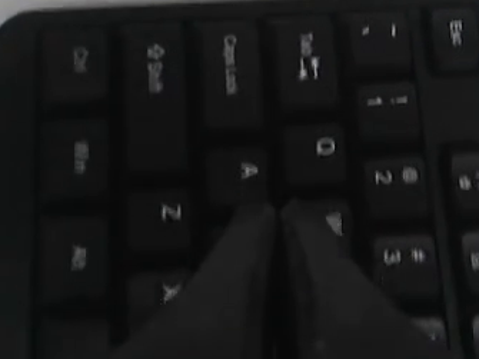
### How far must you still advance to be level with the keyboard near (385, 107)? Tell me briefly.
Looks like 58 millimeters.

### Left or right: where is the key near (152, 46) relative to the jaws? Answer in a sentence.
I'd say left.

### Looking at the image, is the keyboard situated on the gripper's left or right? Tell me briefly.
Right, I think.

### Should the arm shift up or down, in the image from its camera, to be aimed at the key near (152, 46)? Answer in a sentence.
Nudge it up.

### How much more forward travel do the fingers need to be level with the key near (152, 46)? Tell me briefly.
Roughly 68 millimeters.

